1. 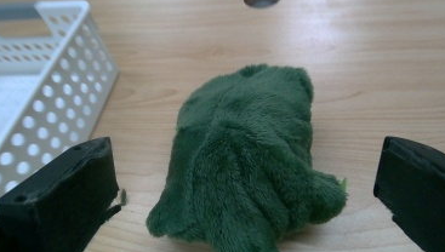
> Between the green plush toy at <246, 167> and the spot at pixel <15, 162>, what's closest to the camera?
green plush toy at <246, 167>
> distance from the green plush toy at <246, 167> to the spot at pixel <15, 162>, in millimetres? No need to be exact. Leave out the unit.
165
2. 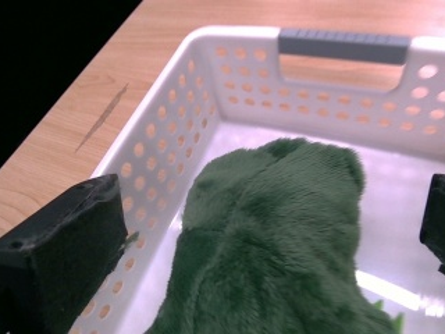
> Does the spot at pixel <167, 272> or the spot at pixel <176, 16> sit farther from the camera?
spot at pixel <176, 16>
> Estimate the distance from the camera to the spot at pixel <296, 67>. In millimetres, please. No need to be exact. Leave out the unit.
280
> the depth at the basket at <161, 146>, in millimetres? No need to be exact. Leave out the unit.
201
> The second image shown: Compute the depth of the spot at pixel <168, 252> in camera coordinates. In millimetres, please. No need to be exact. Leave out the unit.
213
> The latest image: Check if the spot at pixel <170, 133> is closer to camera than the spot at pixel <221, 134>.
Yes.
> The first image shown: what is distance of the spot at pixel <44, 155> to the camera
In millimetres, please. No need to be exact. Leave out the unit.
214
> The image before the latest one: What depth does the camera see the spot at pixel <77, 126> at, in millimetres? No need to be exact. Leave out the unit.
257
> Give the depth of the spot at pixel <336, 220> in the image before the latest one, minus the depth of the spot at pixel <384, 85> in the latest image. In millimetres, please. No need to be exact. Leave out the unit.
-53
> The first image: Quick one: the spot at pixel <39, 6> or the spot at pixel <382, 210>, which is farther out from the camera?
spot at pixel <39, 6>
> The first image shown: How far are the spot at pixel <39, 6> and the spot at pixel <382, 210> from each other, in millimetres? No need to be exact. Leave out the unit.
365
